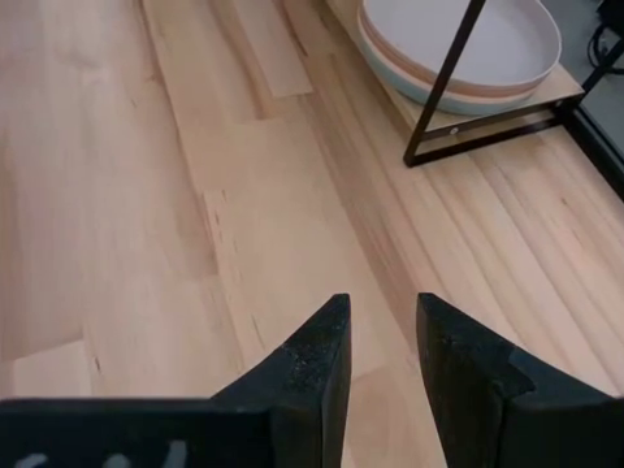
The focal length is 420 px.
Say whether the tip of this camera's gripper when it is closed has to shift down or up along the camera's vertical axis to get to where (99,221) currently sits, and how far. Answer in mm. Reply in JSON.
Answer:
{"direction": "up", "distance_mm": 29}

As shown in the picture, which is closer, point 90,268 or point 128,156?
point 90,268

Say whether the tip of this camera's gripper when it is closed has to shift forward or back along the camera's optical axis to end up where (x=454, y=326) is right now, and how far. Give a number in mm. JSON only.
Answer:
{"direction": "back", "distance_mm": 28}

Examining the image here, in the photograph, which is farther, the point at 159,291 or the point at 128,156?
the point at 128,156

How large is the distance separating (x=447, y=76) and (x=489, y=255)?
15.3 centimetres

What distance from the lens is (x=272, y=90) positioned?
16.51 inches

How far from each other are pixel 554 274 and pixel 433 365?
321 mm

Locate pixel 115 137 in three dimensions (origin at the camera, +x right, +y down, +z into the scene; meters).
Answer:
(-0.166, -0.082, 0.373)

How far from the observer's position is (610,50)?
6.292 ft

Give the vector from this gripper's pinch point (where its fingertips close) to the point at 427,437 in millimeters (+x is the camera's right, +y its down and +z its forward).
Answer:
(58, 118, 168)

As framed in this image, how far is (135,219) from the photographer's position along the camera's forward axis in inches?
13.23

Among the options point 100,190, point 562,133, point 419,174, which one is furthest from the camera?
point 562,133

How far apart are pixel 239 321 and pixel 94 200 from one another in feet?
0.496

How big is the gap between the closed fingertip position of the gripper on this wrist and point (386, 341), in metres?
0.210

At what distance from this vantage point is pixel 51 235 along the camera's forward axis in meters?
0.322

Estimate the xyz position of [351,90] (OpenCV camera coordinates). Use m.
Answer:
(0.042, -0.148, 0.431)

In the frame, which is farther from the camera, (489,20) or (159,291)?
(489,20)

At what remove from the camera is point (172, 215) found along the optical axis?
341 mm

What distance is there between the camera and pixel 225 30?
1.492 ft

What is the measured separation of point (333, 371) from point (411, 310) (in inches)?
10.29

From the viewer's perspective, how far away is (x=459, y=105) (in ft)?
1.133

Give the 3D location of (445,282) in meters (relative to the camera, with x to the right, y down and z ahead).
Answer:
(0.109, 0.040, 0.334)

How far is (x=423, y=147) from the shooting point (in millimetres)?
397

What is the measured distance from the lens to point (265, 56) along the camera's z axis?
1.452 ft

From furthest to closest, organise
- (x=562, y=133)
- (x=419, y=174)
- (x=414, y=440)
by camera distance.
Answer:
(x=562, y=133), (x=419, y=174), (x=414, y=440)

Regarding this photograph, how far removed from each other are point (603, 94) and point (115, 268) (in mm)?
2176

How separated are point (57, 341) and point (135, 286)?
0.057m
